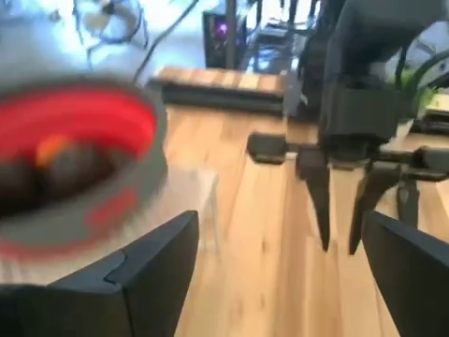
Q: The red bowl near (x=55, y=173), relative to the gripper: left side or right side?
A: left
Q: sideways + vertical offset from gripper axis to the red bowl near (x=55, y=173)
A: left by 169 millimeters, down by 27 millimeters
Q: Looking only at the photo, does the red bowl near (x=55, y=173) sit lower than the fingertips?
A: no
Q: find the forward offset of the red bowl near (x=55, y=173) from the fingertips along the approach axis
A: 124 millimeters
